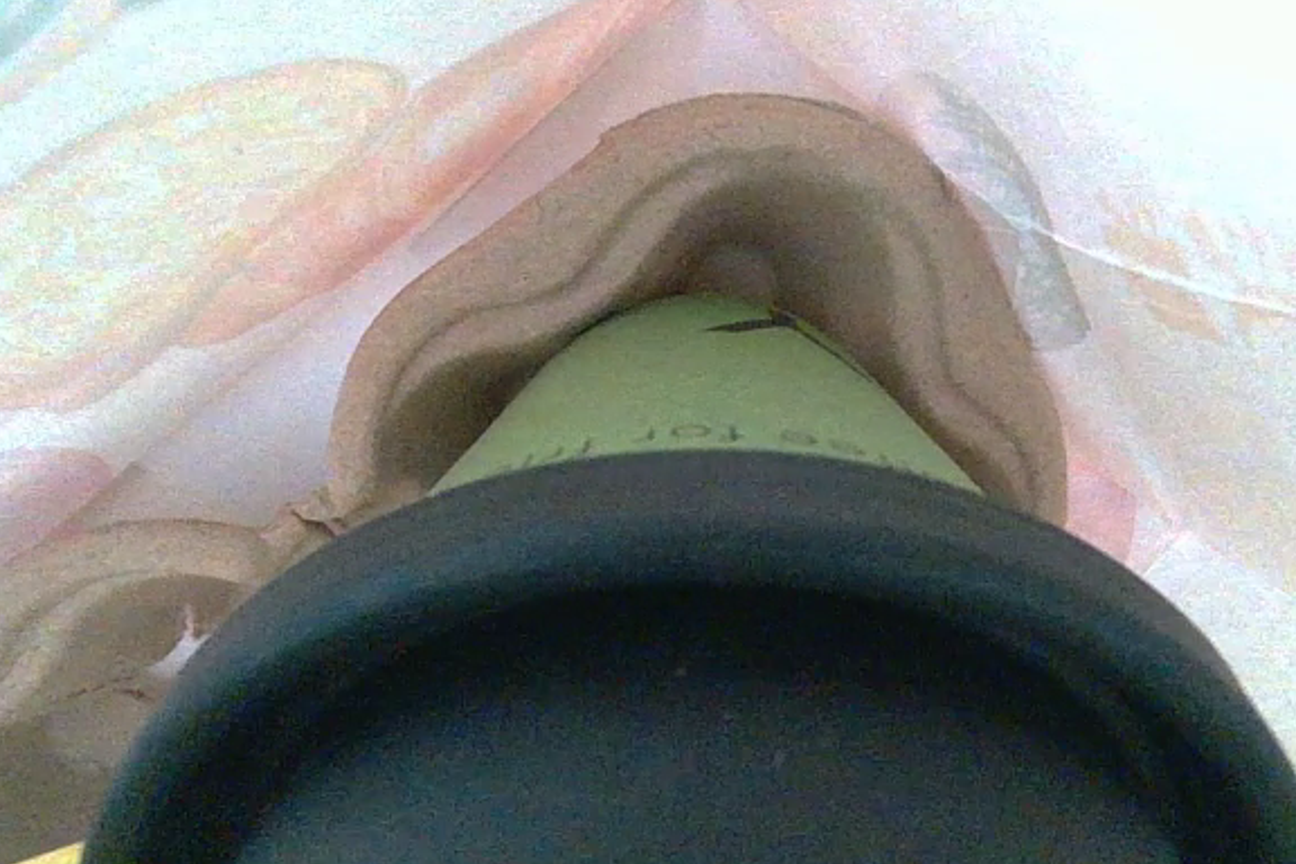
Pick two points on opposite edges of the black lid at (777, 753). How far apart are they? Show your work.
Physical span ≈ 7.9 cm
Edges: (131, 753), (1283, 753)
Span in pixels = 1283 − 131 = 1152 px
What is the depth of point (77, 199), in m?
0.136
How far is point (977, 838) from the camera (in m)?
0.049
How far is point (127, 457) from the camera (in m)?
0.150
